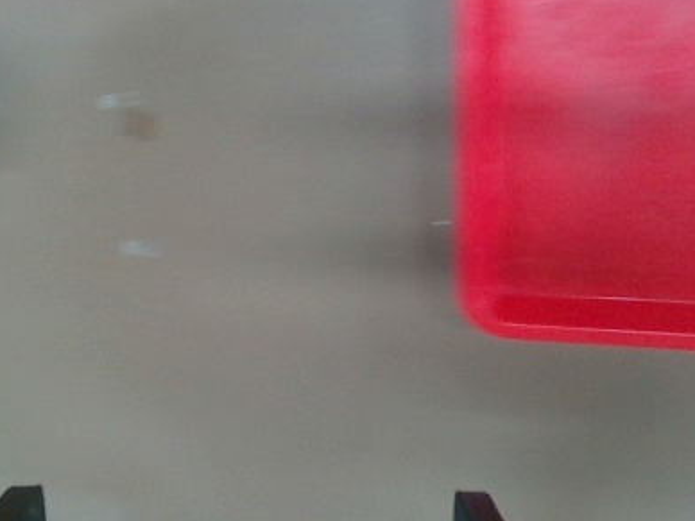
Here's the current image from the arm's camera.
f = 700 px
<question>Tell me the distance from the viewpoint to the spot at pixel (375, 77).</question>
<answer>~51 cm</answer>
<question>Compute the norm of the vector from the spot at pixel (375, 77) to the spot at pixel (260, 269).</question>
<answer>~19 cm</answer>
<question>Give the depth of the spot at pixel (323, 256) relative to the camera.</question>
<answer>~57 cm</answer>
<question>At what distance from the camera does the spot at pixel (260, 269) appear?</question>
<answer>~59 cm</answer>
